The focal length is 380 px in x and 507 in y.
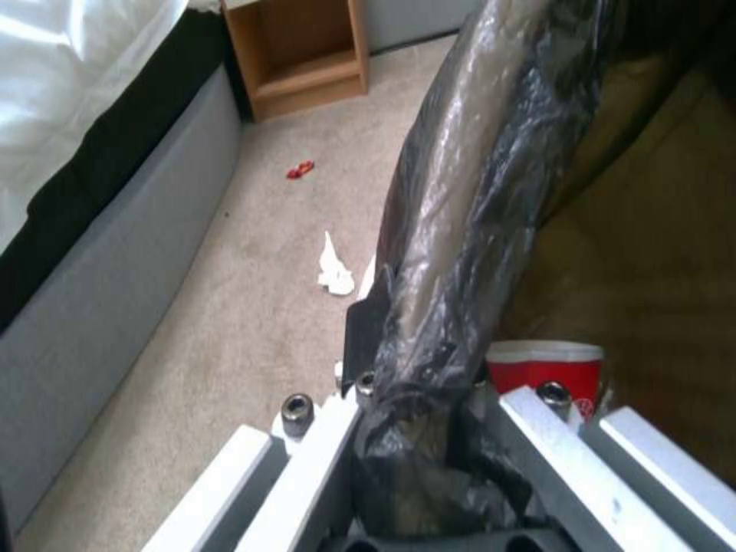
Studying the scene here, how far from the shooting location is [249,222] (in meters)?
0.911

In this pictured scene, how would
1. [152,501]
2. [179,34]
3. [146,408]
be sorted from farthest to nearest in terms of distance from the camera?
[179,34]
[146,408]
[152,501]

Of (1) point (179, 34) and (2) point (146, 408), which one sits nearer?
(2) point (146, 408)

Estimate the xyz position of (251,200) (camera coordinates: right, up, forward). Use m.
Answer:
(-0.298, 0.152, 0.971)

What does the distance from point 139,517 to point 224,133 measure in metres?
0.742

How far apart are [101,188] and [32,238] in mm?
142

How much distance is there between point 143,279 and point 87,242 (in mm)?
111

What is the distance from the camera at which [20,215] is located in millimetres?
515

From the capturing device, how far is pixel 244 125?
130.9cm

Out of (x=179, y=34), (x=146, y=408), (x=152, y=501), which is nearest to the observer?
(x=152, y=501)

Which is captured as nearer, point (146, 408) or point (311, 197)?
point (146, 408)

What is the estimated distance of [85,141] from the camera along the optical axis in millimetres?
638

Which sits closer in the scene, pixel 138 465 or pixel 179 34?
pixel 138 465

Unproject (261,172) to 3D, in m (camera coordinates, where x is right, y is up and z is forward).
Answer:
(-0.299, 0.226, 1.061)

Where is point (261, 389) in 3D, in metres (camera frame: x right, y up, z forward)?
(-0.168, -0.133, 0.596)

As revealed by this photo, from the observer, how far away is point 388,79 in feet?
4.244

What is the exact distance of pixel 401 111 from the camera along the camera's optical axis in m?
1.107

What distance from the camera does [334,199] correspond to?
893 mm

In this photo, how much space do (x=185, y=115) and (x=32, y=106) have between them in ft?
1.320

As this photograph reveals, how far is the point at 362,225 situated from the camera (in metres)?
0.805

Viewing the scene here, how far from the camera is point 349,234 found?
31.29 inches

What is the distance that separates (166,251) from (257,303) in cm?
22.5

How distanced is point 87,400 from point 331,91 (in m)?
0.972
